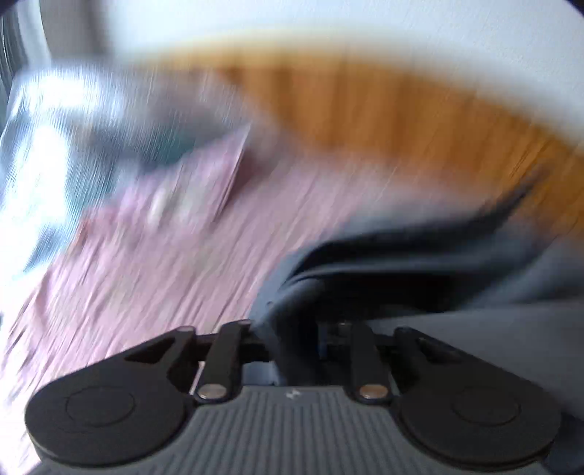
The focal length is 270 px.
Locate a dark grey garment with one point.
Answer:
(474, 329)

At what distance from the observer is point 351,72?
33.3 cm

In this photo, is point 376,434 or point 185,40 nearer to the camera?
point 376,434

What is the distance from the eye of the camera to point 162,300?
0.973 ft

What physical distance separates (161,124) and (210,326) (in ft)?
1.229

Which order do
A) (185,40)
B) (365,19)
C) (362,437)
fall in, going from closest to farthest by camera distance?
(362,437)
(365,19)
(185,40)

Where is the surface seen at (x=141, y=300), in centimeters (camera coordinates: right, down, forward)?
(-19.5, 6.9, 30.6)

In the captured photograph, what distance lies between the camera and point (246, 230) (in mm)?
332

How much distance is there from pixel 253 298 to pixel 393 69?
1.190 ft

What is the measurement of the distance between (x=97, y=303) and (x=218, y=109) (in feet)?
1.193

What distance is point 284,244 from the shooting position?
1.027 ft

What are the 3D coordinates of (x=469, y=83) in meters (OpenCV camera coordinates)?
(0.249, -0.230, 0.266)

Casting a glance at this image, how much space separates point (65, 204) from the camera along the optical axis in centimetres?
40.8

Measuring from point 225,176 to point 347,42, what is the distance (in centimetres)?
27.2

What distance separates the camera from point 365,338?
8.9cm

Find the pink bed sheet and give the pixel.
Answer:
(145, 274)

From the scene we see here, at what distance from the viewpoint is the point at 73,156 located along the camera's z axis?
0.390m

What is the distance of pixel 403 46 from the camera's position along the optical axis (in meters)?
0.272

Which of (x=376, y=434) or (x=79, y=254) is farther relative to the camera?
(x=79, y=254)
